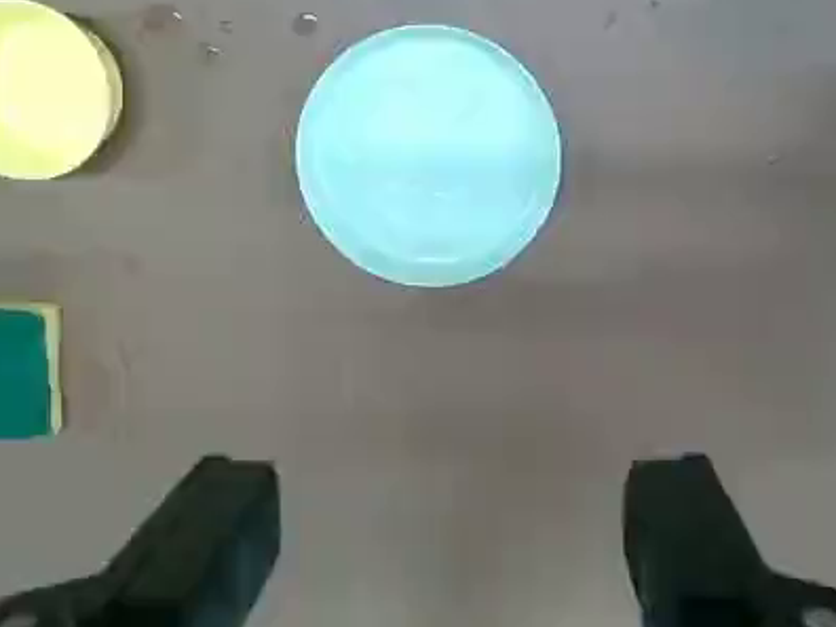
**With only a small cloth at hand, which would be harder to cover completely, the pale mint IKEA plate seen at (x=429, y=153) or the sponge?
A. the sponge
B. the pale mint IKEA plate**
B

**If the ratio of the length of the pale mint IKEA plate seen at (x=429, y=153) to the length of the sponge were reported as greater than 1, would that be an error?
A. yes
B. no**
B

